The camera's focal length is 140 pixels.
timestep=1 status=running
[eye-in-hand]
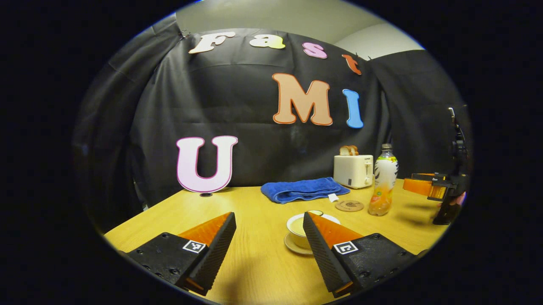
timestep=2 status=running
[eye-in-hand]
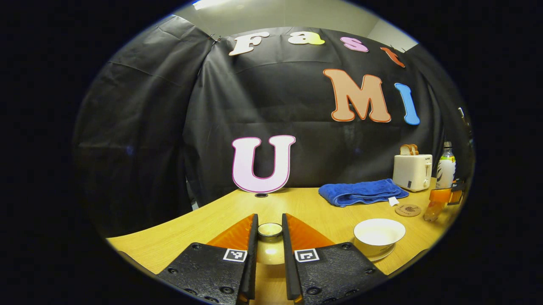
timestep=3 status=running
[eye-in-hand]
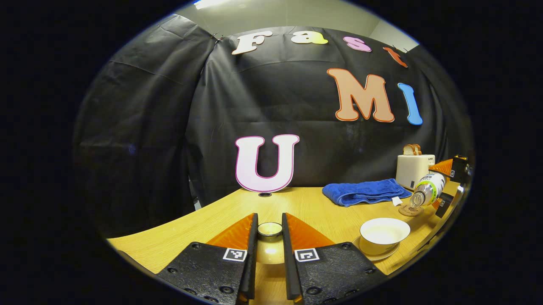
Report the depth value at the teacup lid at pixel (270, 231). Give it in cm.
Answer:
11.0
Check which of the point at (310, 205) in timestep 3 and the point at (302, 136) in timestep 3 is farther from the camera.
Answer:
point at (302, 136) in timestep 3
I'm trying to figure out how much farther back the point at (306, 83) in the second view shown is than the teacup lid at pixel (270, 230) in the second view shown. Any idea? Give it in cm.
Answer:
49.0
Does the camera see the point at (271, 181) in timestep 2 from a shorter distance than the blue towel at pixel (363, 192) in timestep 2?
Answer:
no
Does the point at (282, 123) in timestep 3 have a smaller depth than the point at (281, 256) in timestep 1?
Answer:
no
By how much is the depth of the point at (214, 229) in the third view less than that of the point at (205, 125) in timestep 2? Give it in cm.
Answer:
42.5
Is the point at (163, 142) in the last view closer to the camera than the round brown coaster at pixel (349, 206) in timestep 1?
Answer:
no
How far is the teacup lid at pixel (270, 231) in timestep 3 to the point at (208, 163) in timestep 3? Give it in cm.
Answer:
62.5
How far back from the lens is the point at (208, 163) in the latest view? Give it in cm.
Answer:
64.5
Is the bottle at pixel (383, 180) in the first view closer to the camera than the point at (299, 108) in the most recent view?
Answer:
yes
